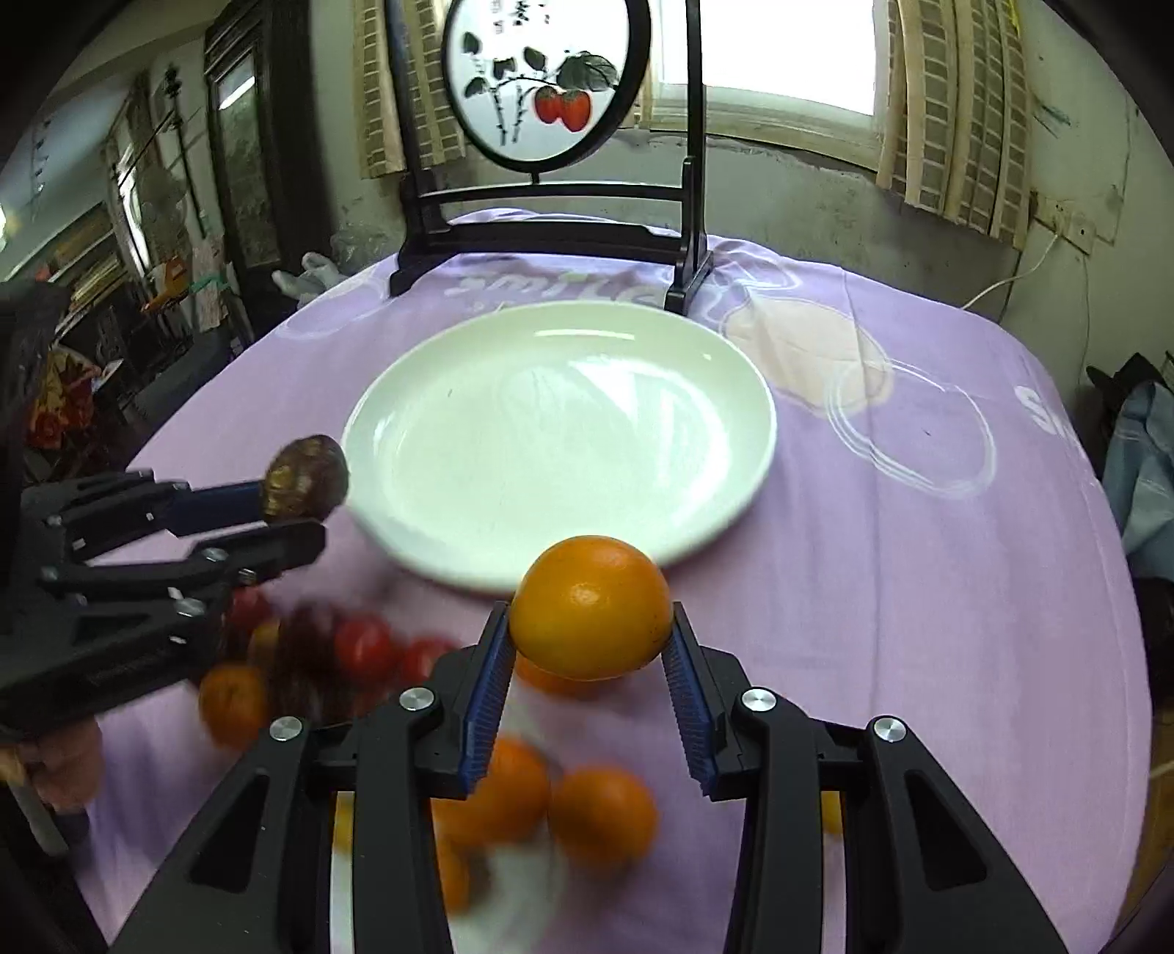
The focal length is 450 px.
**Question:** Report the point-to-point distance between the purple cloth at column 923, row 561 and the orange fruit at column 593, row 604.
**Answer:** 206 mm

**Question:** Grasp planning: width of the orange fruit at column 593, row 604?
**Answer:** 39 mm

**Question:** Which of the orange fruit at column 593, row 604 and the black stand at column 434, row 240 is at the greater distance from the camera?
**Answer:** The black stand

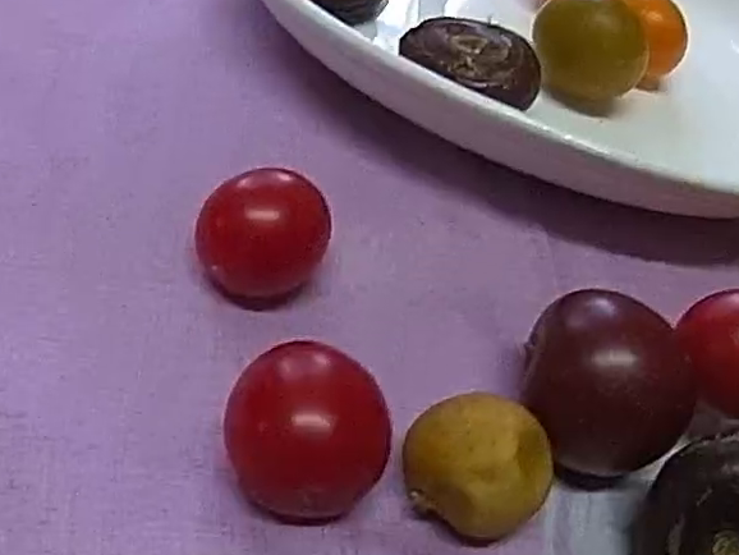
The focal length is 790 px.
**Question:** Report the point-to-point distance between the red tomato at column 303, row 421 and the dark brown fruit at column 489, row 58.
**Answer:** 129 mm

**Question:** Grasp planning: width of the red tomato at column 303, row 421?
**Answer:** 29 mm

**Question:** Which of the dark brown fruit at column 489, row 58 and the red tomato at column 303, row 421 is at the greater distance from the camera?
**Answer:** The dark brown fruit

